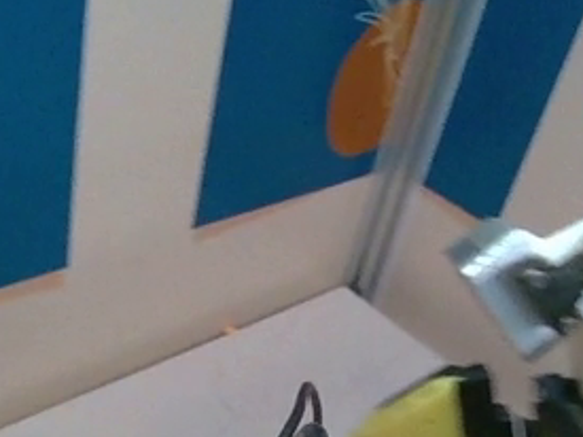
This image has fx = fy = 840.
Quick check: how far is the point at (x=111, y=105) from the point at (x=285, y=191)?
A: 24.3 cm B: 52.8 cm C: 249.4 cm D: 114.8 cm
A: 24.3 cm
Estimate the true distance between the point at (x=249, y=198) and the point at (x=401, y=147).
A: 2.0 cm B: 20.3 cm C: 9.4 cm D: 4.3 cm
B: 20.3 cm
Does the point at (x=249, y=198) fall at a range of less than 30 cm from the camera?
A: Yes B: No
B: No
